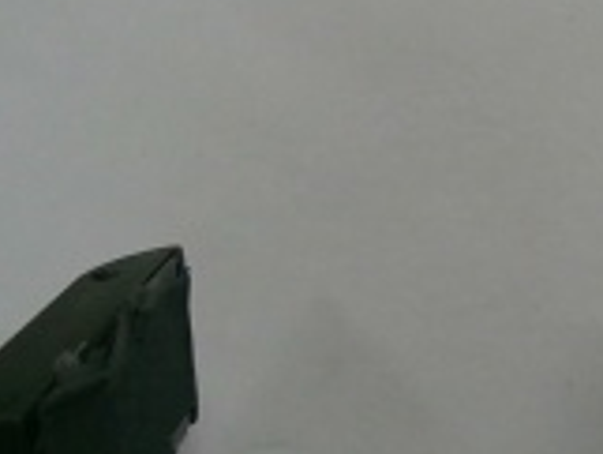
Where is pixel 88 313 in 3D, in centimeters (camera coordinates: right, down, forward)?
(-1.9, 0.8, 7.8)

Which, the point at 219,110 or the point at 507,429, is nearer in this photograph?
the point at 507,429

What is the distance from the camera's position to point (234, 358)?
0.395ft

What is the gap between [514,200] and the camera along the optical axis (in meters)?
0.131

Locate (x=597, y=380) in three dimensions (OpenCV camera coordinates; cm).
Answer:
(4.4, 2.3, 11.6)

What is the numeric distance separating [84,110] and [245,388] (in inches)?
2.21

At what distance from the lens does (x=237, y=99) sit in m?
0.143

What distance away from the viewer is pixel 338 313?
123 mm

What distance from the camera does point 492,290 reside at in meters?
0.123

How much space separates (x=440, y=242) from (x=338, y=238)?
1.6 cm

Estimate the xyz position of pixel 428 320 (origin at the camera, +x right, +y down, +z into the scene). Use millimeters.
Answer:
(19, 14, 122)

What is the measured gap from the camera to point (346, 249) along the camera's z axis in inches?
5.05

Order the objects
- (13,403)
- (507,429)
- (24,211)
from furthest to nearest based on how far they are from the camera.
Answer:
(24,211)
(507,429)
(13,403)

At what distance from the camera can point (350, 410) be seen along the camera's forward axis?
116 mm

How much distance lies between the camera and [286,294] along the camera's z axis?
125mm

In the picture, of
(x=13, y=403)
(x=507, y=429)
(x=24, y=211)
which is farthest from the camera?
(x=24, y=211)

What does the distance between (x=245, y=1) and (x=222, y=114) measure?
0.026 m

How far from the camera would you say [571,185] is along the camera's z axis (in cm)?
13.2

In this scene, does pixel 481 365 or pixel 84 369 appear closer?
pixel 84 369

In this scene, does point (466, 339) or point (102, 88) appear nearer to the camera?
point (466, 339)

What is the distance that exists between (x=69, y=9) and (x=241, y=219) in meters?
0.054

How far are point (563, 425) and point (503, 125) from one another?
0.174ft
